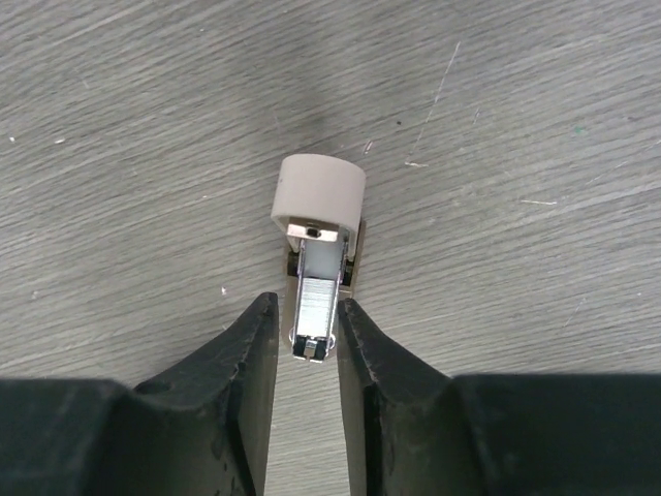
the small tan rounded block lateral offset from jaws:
Right: 0.004 metres.
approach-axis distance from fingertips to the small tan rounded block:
0.011 metres.
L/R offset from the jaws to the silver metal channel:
Right: 0.003 metres.
